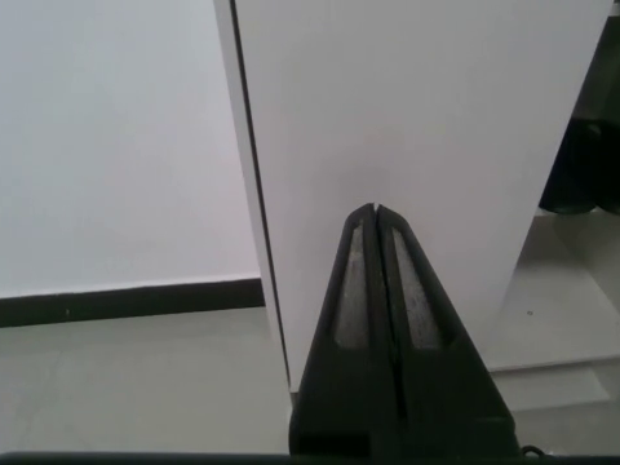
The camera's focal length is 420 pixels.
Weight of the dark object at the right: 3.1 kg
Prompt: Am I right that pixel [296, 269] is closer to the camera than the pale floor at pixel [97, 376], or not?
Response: yes

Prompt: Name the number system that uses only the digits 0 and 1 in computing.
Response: Binary

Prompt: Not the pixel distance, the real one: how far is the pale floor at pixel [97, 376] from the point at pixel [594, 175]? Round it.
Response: Straight line: 89 centimeters.

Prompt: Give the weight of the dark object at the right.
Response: The dark object at the right weighs 3.1 kg.

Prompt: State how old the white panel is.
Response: The photo doesn't show how old the white panel is.

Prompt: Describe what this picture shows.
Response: A black gripper with its fingers together points toward a white panel, with a white wall, a dark baseboard and a pale floor to the left and a dark object on a light ledge or shelf at the right.

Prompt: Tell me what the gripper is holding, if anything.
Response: The gripper doesn't appear to be holding anything.

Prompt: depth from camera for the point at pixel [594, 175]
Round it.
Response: The depth is 53 centimeters.

